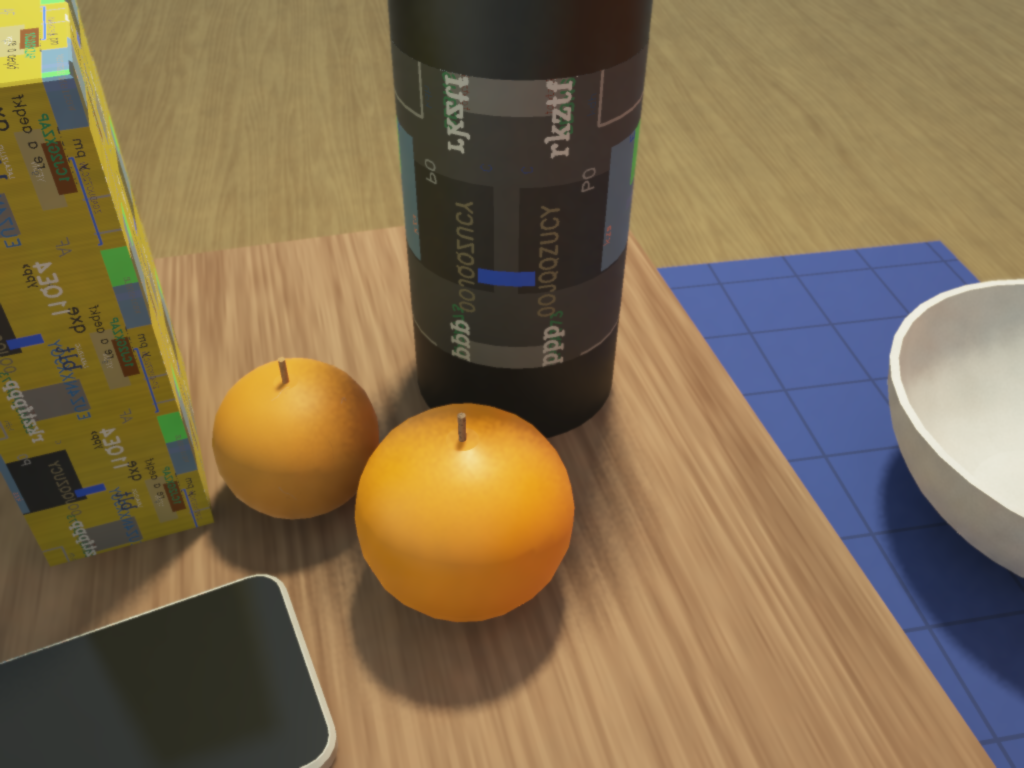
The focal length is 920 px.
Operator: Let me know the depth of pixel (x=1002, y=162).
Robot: Approximately 1956 millimetres
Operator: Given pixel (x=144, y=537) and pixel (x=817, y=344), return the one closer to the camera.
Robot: Pixel (x=144, y=537)
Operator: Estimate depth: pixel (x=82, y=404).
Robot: Approximately 294 millimetres
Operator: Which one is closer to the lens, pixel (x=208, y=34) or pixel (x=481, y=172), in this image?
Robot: Pixel (x=481, y=172)
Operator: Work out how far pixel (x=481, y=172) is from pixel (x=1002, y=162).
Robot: Approximately 2003 millimetres
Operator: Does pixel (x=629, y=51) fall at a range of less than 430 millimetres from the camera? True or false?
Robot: True
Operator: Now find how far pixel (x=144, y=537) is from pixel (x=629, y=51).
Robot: Approximately 242 millimetres
